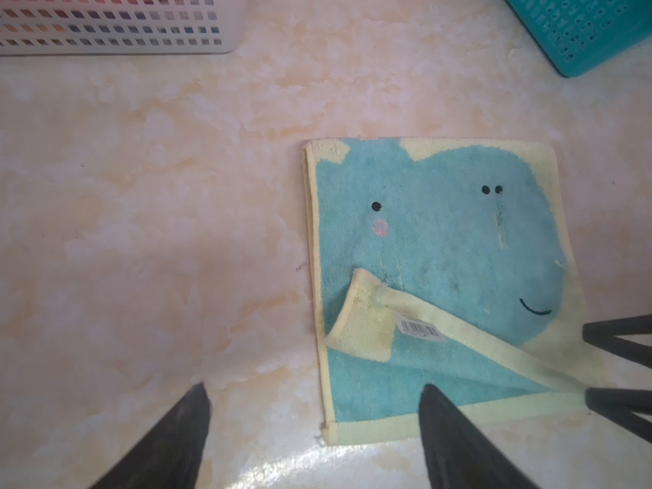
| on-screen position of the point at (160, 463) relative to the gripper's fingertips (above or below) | below |
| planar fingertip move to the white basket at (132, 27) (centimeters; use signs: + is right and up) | -13.8, 13.3 |
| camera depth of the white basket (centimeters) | 21.6 |
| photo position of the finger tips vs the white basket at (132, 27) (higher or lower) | lower |
